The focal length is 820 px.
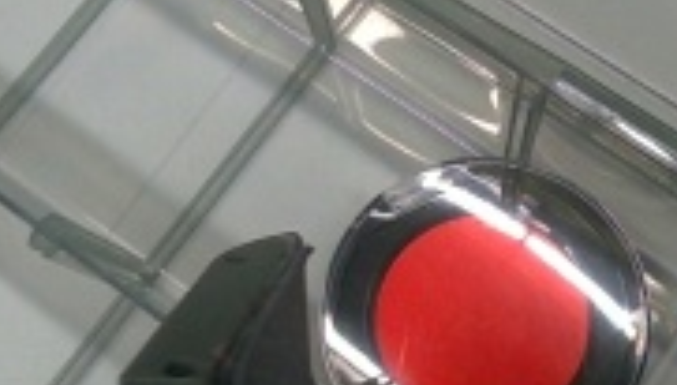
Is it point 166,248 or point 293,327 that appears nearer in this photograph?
point 293,327

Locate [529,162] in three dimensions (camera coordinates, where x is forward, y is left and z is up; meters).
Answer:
(0.165, -0.039, 0.006)

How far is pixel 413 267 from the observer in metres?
0.152

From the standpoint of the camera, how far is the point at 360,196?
169mm

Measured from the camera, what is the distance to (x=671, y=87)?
0.548 ft

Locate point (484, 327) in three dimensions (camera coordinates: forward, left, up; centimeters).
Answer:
(14.7, -2.7, -2.5)

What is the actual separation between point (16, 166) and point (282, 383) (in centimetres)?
11.3

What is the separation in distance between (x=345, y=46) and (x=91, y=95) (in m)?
0.055

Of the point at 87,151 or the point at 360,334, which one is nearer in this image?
the point at 360,334

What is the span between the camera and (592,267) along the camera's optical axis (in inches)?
5.78

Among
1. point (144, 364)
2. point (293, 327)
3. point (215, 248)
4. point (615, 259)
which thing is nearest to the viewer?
point (144, 364)

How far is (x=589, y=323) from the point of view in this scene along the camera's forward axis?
0.474 feet

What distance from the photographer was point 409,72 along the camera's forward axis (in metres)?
0.175

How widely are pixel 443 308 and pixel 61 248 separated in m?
0.080

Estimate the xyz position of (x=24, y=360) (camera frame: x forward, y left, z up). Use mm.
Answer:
(170, 62, -34)

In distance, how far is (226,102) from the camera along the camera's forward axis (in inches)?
7.08

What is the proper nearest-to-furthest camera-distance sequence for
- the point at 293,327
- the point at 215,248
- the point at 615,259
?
1. the point at 293,327
2. the point at 615,259
3. the point at 215,248

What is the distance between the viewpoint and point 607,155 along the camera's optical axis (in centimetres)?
16.4

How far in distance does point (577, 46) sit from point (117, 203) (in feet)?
0.335

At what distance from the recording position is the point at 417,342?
148mm

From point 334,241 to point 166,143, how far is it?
4.2 cm

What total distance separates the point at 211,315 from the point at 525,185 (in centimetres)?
8.5

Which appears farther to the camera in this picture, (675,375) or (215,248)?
(215,248)
